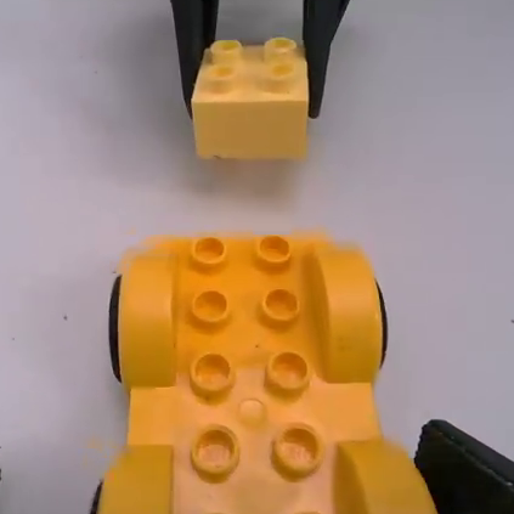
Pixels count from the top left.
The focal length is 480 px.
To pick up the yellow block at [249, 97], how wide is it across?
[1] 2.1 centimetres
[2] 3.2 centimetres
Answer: 2
